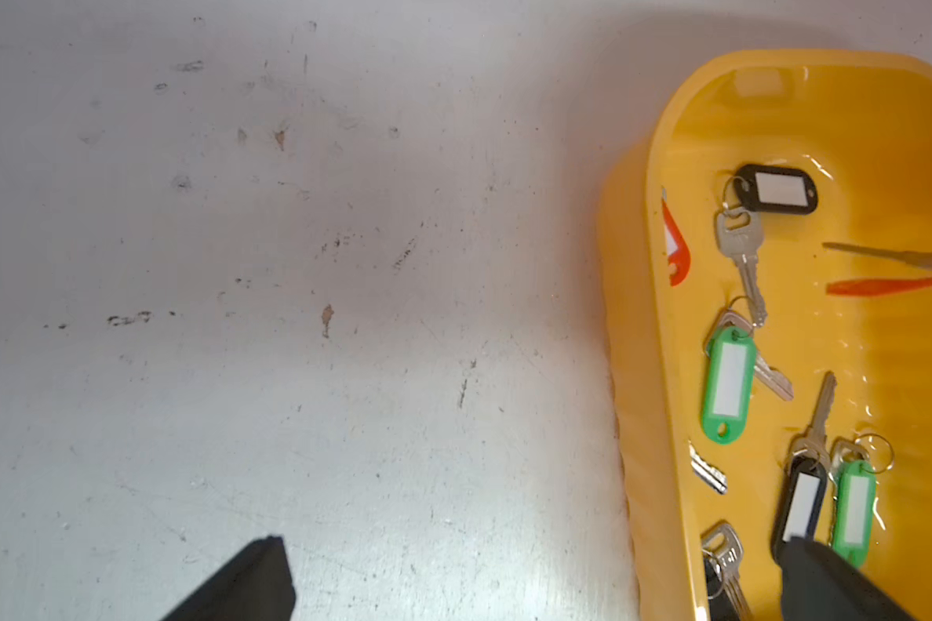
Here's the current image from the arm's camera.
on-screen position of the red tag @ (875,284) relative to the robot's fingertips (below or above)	above
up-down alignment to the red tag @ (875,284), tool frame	3 centimetres down
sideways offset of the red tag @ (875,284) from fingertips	17 centimetres right
